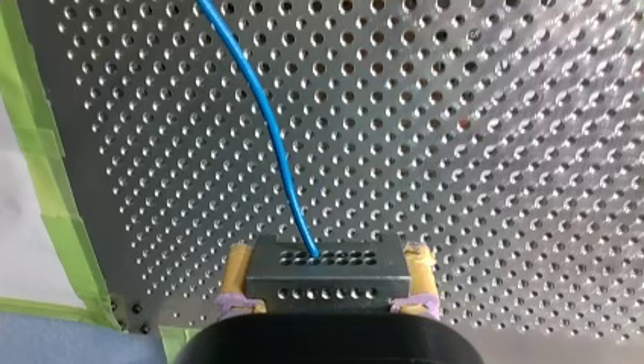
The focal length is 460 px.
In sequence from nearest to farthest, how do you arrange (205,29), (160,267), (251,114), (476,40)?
(476,40) → (205,29) → (251,114) → (160,267)

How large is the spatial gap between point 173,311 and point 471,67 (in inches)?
14.55

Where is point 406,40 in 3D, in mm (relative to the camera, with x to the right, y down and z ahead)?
(54, -101, 299)

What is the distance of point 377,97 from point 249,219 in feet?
0.507

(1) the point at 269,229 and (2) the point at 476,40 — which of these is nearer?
(2) the point at 476,40

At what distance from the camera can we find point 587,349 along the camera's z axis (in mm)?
403

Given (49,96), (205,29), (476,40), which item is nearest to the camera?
(476,40)

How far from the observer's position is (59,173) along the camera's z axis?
0.407 m

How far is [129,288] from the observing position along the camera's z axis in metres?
0.470

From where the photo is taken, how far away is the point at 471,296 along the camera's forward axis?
0.397 meters

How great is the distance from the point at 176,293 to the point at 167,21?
0.264 m

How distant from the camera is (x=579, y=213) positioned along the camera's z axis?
0.337m

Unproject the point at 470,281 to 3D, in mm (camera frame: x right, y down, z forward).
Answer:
(124, 74, 390)

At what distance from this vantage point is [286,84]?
1.068ft

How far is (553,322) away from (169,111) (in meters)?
0.363

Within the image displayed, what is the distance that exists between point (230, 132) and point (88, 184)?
0.493 feet

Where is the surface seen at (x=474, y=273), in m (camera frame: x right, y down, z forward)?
(0.126, 0.066, 0.382)

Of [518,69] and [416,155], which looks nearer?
[518,69]

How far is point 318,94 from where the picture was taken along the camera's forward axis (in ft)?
1.079

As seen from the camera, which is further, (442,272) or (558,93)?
(442,272)

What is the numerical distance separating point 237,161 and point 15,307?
37.4 cm

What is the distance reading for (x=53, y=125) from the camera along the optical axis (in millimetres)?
381

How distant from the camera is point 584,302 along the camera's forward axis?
37.7 cm
